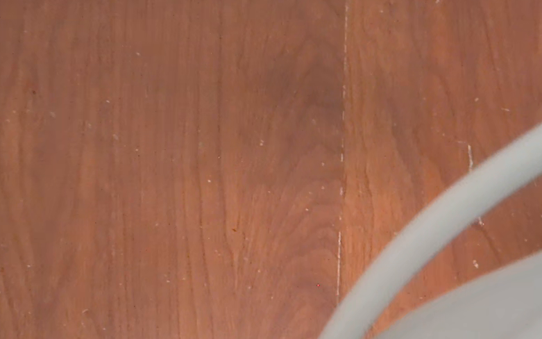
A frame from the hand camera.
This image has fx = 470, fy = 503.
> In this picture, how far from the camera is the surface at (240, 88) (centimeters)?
27.7 cm
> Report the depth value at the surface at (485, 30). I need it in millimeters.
327 mm
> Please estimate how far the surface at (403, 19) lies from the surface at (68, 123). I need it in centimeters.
20.9 cm
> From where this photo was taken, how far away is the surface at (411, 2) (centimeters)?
31.3 cm
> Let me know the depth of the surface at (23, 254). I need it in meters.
0.241 m
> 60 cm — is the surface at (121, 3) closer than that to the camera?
yes
